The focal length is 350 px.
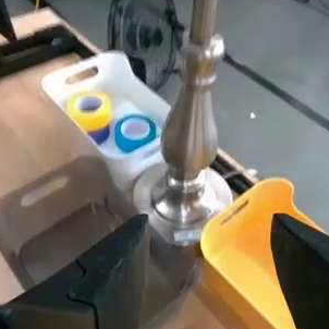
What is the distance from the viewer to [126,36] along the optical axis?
1633mm

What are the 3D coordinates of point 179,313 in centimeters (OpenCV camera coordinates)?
(1.6, 16.2, 38.2)

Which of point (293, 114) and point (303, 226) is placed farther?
point (293, 114)

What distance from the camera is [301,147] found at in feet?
5.840

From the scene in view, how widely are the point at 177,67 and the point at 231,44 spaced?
578 millimetres

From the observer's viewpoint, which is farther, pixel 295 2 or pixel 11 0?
pixel 295 2

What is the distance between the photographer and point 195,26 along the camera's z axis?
26.9 centimetres

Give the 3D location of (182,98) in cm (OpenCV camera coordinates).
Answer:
(1.7, -5.9, 31.9)

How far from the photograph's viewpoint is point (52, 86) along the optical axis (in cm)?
50.6

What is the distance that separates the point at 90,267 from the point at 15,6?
2.878 m

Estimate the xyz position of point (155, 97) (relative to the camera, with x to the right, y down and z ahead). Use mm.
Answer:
(-13, -100, 532)

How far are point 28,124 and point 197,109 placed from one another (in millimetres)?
344

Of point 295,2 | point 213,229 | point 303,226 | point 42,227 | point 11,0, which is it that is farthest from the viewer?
point 295,2

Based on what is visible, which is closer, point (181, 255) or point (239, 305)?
point (239, 305)

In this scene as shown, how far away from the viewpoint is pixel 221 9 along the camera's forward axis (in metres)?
2.739

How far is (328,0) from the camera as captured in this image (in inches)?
117.01

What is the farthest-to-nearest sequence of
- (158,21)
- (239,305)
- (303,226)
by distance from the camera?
(158,21) > (239,305) > (303,226)

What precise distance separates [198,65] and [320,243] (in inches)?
9.01

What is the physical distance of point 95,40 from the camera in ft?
7.371

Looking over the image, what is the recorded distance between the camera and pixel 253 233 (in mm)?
436

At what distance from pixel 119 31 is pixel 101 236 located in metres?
1.353

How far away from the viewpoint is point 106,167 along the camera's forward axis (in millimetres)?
419
